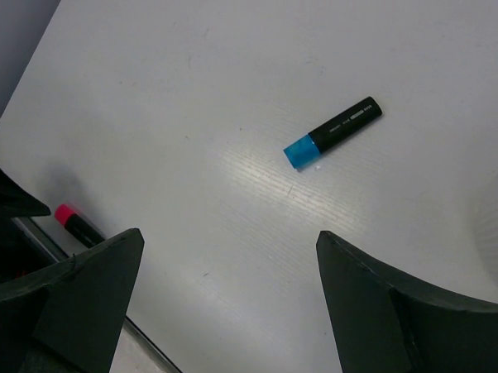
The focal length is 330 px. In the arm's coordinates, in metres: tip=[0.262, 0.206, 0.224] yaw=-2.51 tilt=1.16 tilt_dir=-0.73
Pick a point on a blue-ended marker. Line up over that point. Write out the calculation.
Blue-ended marker: pixel (344, 125)
Going straight down, the gripper lands at: (321, 258)
Error right in the image ≈ 0.034 m
Error up in the image ≈ 0.131 m
Image right, in the arm's axes = (cos(yaw), sin(yaw)) = (cos(-2.51), sin(-2.51)) = (-0.807, -0.590)
Image up, in the arm's axes = (-sin(yaw), cos(yaw)) = (0.590, -0.807)
Move = error right × image right + error up × image up = 0.034 × (-0.807, -0.590) + 0.131 × (0.590, -0.807) = (0.050, -0.126) m
Target = tip + move = (0.262, 0.206) + (0.050, -0.126) = (0.312, 0.080) m
Length of the move = √(0.050² + (-0.126)²) = 0.136 m
Lined up already (within 0.02 m)? 0.136 ≥ 0.02, so no
